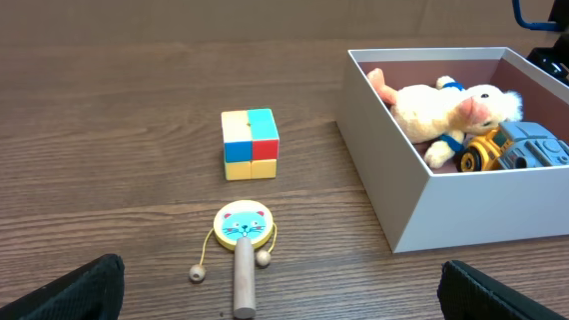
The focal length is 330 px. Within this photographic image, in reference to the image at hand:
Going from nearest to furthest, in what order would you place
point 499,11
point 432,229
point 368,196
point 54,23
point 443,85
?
point 432,229 < point 368,196 < point 443,85 < point 54,23 < point 499,11

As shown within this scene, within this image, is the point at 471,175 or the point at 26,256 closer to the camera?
the point at 471,175

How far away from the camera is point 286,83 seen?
1.527 feet

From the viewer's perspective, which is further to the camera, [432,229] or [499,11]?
[499,11]

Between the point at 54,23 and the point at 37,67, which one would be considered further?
the point at 54,23

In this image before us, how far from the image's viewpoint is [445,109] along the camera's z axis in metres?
0.330

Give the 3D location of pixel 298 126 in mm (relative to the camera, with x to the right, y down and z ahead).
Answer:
(17, -40, 391)

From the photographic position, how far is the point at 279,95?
44.2 cm

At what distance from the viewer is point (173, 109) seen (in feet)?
1.333

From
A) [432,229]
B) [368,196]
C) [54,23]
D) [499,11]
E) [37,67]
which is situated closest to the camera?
[432,229]

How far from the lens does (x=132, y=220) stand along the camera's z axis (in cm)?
28.0

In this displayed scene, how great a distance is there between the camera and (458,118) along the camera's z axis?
32.2 cm

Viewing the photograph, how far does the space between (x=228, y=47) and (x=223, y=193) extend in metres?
0.331

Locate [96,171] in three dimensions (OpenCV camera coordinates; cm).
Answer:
(-18.8, 1.1, 32.1)

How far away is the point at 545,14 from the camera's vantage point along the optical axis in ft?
2.067

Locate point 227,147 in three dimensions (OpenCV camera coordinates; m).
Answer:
(-0.051, -0.011, 0.290)

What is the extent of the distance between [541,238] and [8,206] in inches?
18.65

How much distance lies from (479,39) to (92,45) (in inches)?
27.86

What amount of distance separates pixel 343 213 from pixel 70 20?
52.1 centimetres

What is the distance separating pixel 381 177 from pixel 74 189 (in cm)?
28.3

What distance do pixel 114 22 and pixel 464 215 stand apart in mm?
561

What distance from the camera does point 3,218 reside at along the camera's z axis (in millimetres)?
275

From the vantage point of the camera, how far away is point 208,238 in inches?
10.67
